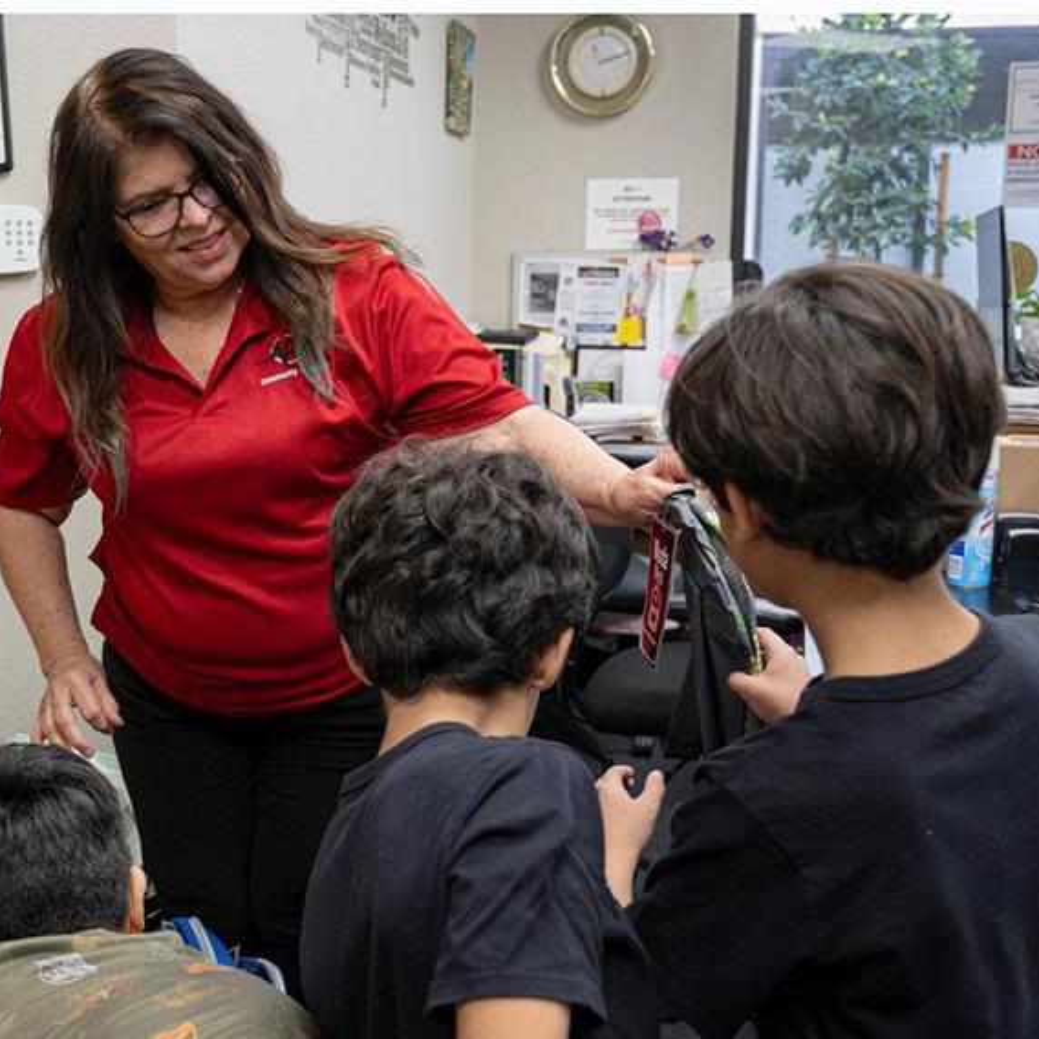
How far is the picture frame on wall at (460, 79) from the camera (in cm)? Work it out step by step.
Opposite edges: (460, 20), (457, 138)
True size: about 36.9 cm
Size in pixels = sqrt((460 - 457)^2 + (138 - 20)^2) = 118 px
Focal length: about 1350 px
Depth = focal length * true size / size in pixels = 1350 * 36.9 / 118 = 422.2 cm
